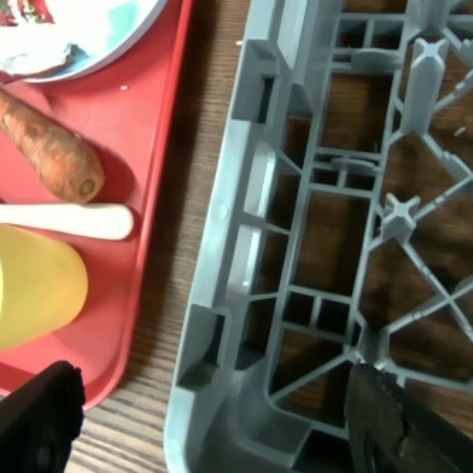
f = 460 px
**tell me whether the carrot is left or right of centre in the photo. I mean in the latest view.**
Left

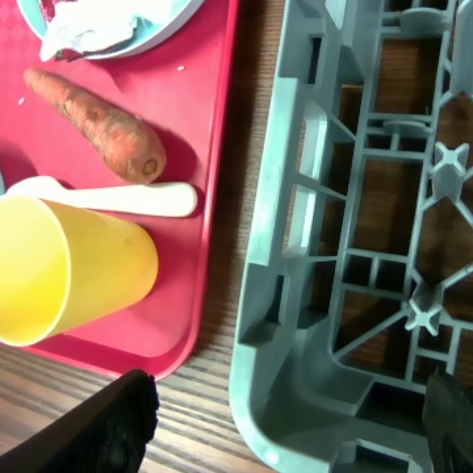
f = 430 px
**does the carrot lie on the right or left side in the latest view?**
Left

